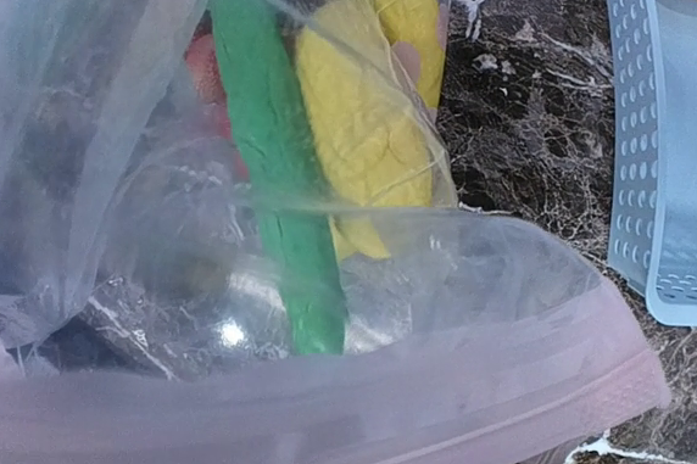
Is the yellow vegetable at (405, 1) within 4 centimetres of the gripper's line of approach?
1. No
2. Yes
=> 1. No
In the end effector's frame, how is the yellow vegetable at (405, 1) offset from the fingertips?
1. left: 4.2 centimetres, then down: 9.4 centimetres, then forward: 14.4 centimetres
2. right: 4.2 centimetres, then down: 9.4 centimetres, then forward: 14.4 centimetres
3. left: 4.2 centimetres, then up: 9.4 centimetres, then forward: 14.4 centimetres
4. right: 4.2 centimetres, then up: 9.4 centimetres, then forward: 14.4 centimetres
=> 4. right: 4.2 centimetres, then up: 9.4 centimetres, then forward: 14.4 centimetres
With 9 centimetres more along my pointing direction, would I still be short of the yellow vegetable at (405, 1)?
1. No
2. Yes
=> 2. Yes
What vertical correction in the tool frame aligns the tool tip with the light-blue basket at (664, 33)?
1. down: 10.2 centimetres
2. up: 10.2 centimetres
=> 2. up: 10.2 centimetres
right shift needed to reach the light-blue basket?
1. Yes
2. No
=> 1. Yes
